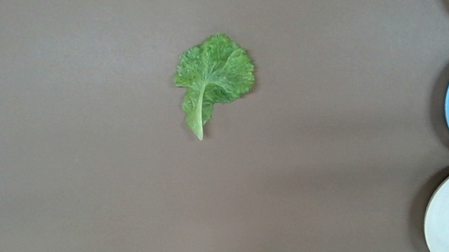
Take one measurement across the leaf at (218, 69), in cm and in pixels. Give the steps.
True span ≈ 13.8 cm
Edge pixels: (182, 106), (240, 47)
Span in the image = √((240 - 182)² + (106 - 47)²) = 83 px
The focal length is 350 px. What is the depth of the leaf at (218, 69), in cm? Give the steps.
Depth = focal length × true span / span in the image = 350 × 13.8 / 83 = 58.2 cm
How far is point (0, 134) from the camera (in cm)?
61.4
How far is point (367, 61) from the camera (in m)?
0.583
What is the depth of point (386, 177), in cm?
62.3
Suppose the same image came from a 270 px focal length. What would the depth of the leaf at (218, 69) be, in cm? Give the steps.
Depth = focal length × true span / span in the image = 270 × 13.8 / 83 = 44.9 cm
